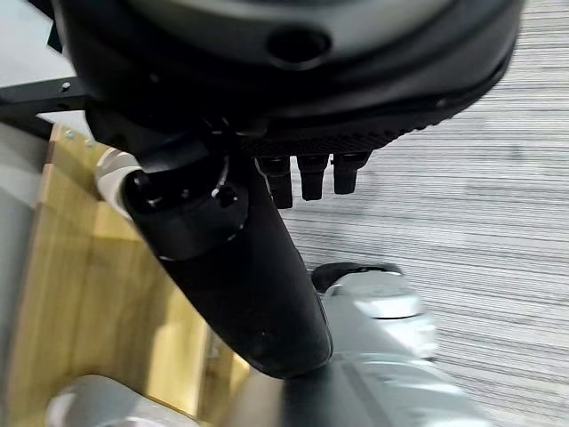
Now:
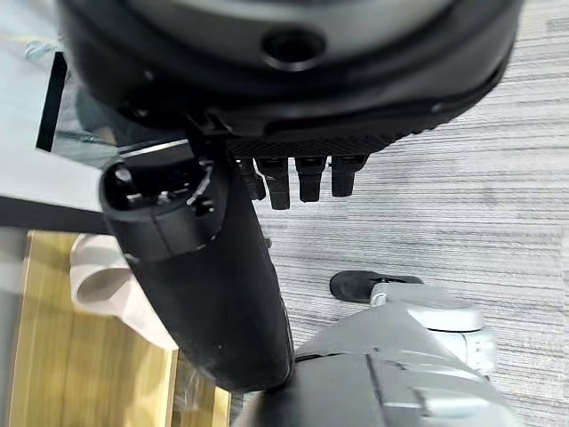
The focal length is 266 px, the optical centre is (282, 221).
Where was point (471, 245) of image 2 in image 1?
[500, 200]
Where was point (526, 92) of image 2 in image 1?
[551, 60]
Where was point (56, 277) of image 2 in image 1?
[77, 195]
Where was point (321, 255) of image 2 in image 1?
[347, 209]
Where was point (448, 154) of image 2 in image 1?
[479, 113]
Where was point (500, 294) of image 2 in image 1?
[526, 247]
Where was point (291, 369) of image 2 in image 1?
on the gripper
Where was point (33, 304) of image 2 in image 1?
[51, 218]
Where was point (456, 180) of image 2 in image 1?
[486, 137]
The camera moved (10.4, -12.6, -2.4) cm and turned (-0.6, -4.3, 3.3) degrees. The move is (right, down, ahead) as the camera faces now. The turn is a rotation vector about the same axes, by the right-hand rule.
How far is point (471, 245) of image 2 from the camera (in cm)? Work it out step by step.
Same point in image 1: (500, 200)
Lens distortion: small
Without the rotation = (500, 200) rotated by (0.6, 4.3, -3.3) degrees = (534, 182)
Parallax in x = 534 - 471 = 63 px
Pixels from centre = 534 - 282 = 252 px
Depth = (focal length * move right - pixels from centre * move ahead) / parallax = (266 * 10.4 - 252 * (-2.4)) / 63 = (2766.4 - (-604.8)) / 63 = 3371.2 / 63 = 53.5 cm
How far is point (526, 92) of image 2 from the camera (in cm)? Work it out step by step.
Same point in image 1: (551, 60)
Lens distortion: too large to triangulate
Depth by eye ~ 53.3 cm
